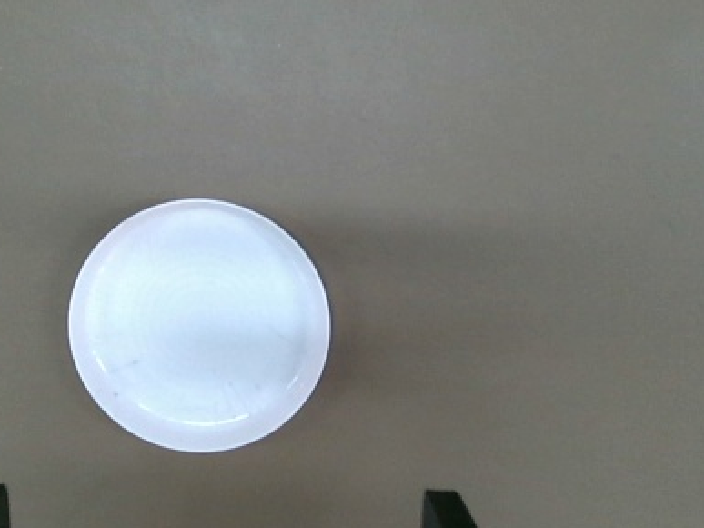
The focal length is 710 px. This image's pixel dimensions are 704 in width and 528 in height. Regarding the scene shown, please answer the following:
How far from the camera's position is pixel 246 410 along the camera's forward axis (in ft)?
1.70

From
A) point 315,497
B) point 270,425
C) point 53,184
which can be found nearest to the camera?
point 53,184

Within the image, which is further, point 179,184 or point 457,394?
point 457,394

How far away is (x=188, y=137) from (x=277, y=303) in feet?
0.44

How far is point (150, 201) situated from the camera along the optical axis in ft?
1.60

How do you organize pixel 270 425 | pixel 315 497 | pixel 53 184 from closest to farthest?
pixel 53 184
pixel 270 425
pixel 315 497

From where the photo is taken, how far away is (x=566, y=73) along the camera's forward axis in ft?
1.65

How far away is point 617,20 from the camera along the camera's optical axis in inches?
19.74

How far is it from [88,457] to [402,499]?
0.793 ft

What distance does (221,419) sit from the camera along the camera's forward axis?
518 mm

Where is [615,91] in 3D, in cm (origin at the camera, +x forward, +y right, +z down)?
(51.0, 18.2, -12.0)

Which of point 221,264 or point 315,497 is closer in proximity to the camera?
point 221,264

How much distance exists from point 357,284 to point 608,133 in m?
0.20

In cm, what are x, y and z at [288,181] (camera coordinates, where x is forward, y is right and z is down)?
(49.5, -4.6, -5.8)

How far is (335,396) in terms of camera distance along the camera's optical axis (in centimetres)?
52.8

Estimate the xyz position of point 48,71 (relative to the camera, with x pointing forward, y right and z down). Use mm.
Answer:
(462, -209, -133)

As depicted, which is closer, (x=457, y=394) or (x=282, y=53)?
(x=282, y=53)

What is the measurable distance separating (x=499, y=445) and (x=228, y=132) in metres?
0.31

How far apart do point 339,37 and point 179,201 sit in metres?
0.16

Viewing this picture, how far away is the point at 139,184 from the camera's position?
48.3 cm

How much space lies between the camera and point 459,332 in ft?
1.74

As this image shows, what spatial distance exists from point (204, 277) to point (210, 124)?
4.27 inches

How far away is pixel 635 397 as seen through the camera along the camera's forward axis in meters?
0.56
